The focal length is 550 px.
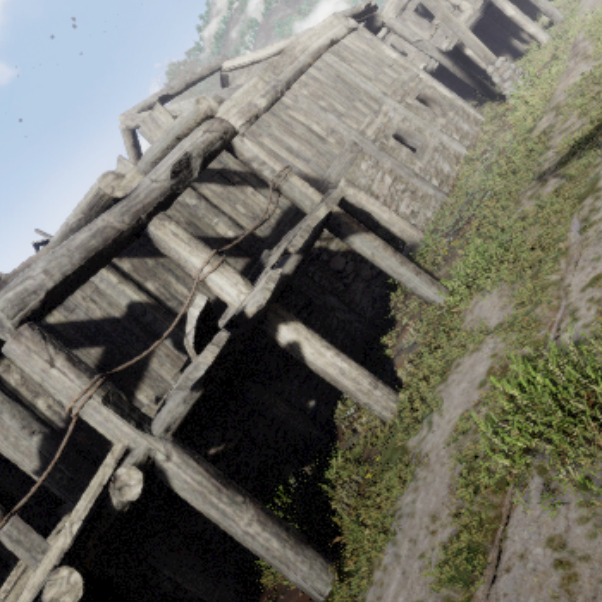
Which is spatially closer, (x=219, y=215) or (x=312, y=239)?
(x=312, y=239)

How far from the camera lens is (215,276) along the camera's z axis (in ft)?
25.5

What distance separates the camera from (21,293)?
661 cm

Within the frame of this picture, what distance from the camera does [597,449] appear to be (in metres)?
4.01

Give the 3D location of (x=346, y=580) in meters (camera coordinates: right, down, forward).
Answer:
(0.52, 2.84, 6.23)

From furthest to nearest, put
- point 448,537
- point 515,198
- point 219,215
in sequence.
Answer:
point 219,215 > point 515,198 > point 448,537

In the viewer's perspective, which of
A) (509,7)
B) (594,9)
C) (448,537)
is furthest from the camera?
(509,7)

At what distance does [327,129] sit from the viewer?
13538mm

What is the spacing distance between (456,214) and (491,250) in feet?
14.6

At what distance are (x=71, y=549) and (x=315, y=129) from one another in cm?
1033

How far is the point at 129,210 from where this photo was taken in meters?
7.58

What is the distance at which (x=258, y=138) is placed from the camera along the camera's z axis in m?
12.5

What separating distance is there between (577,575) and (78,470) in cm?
642

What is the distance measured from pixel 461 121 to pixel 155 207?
1195 cm

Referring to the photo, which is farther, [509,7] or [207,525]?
[509,7]

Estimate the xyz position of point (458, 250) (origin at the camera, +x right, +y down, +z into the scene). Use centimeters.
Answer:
(303, -101, 1023)

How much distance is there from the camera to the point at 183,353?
9441 millimetres

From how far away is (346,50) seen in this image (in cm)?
1558

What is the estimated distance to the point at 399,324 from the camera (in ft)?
34.3

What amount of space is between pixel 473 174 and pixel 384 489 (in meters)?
9.17

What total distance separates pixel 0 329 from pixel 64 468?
231 centimetres

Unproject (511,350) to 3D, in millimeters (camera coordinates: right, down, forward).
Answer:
(2345, 508, 6032)

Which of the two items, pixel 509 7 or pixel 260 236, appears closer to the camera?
pixel 260 236
